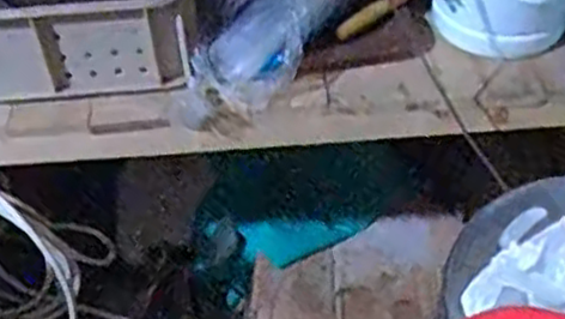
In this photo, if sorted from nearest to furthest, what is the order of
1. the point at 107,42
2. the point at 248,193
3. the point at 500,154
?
the point at 107,42 < the point at 500,154 < the point at 248,193

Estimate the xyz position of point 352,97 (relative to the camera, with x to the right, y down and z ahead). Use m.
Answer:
(0.091, -0.080, 1.084)

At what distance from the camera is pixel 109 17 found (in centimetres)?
103.4

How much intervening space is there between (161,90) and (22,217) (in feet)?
0.935

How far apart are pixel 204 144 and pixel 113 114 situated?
12.5 centimetres

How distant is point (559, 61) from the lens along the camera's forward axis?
1.107 meters

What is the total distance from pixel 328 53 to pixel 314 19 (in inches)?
2.03

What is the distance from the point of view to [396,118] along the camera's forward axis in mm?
1089

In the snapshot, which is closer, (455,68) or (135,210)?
(455,68)

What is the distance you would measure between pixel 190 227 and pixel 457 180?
48.1 centimetres

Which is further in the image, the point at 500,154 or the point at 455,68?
the point at 500,154

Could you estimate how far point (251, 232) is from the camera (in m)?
1.476

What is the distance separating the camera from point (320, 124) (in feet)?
3.573

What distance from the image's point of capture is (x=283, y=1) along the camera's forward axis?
1.099m

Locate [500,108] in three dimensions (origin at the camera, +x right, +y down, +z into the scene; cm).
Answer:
(28.0, -6.5, 106.6)

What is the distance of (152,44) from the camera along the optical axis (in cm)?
106.5

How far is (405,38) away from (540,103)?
8.12 inches

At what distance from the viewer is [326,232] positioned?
1508mm

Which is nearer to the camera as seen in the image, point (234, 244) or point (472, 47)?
point (472, 47)

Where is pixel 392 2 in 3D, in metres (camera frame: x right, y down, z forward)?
(0.148, -0.211, 1.119)

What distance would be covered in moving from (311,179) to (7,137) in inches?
22.21

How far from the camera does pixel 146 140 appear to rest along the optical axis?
1.103 m

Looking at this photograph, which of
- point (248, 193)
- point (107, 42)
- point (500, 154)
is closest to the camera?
point (107, 42)
